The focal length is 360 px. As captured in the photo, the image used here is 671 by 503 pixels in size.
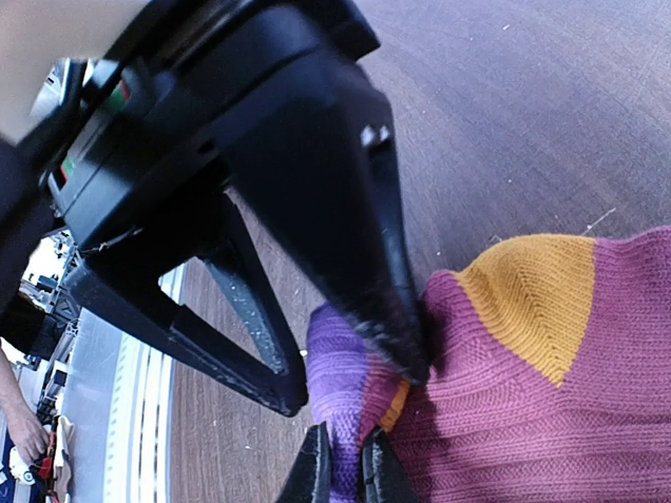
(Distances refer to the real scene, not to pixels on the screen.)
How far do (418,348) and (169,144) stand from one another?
0.07 meters

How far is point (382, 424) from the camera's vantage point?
8.2cm

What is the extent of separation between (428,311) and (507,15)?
0.16 metres

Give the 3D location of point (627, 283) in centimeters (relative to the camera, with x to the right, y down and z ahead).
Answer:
(6.6, 0.7, 6.2)

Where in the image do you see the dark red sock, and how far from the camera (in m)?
(526,387), 0.071 m

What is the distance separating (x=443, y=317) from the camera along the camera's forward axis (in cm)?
8.9

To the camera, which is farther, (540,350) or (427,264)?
(427,264)

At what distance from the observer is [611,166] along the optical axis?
0.08m

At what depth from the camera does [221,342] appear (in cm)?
8.7

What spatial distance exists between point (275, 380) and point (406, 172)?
0.314 ft

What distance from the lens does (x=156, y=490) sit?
169mm

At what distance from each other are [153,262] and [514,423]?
0.310 ft

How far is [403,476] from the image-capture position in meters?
0.06

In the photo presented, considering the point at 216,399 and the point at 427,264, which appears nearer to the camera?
the point at 427,264

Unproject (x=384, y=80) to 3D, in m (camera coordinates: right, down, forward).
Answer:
(0.028, -0.099, 0.190)

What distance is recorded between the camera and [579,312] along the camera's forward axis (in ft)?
0.22

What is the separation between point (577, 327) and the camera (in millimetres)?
67

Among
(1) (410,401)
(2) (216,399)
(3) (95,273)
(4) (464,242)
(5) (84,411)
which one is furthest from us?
(5) (84,411)
